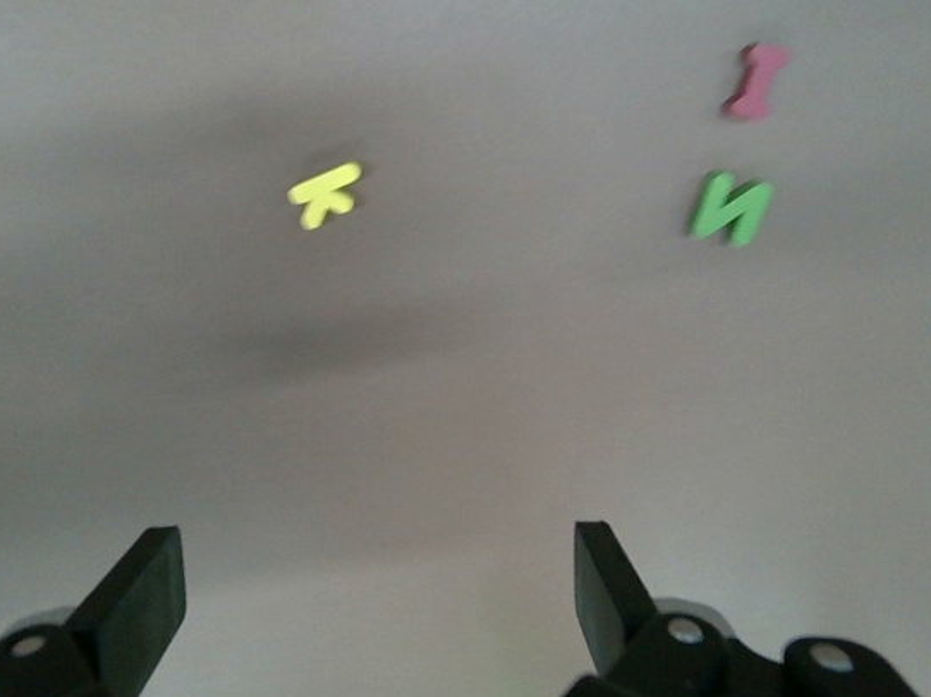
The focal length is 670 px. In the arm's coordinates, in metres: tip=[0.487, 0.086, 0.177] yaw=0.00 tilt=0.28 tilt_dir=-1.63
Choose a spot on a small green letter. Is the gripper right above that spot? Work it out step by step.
Small green letter: pixel (739, 210)
Where the gripper would land: (404, 271)
Gap right in the image ≈ 0.161 m
Gap up in the image ≈ 0.033 m
Image right, in the arm's axes = (cos(yaw), sin(yaw)) = (cos(0.00), sin(0.00)) = (1.000, 0.000)
Image up, in the arm's axes = (-sin(yaw), cos(yaw)) = (0.000, 1.000)
Move = gap right × image right + gap up × image up = 0.161 × (1.000, 0.000) + 0.033 × (0.000, 1.000) = (0.161, 0.033) m
New position = tip + move = (0.487, 0.086) + (0.161, 0.033) = (0.648, 0.119) m
Length of the move = √(0.161² + 0.033²) = 0.164 m
Lined up (within 0.02 m)? 0.164 ≥ 0.02, so no
